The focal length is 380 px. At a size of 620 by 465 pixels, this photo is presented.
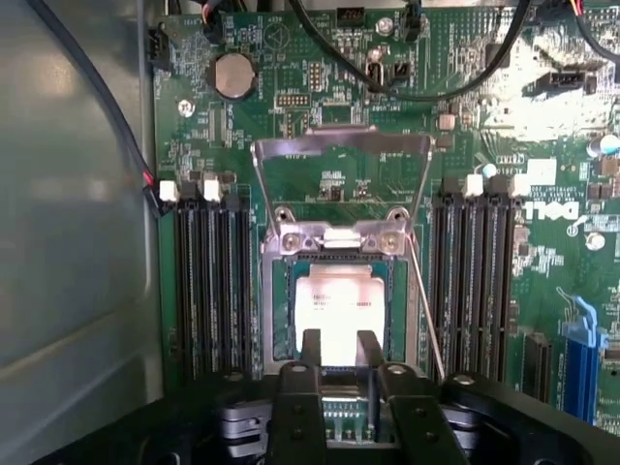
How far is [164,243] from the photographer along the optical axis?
19.0 centimetres

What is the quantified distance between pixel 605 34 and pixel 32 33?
0.743 ft

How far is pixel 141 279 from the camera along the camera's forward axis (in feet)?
0.60

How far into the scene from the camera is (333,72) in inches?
7.05

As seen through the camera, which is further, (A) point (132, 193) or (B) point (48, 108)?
(A) point (132, 193)

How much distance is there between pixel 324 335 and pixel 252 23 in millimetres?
152

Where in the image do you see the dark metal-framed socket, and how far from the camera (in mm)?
(274, 320), 189 mm

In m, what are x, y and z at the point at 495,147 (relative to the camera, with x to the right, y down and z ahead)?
(0.087, -0.042, 0.178)

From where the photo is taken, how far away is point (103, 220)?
0.15 metres

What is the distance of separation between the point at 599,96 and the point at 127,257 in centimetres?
22.6

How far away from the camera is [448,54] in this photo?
175 millimetres

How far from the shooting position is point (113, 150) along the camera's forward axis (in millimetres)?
158

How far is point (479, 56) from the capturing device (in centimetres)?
17.4

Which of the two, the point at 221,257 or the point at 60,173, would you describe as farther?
the point at 221,257

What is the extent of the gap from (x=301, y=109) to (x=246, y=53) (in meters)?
0.04

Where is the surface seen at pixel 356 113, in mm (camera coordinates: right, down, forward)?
(23, -58, 180)

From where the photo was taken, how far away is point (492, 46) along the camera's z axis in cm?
17.3

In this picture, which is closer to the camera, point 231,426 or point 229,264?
point 231,426
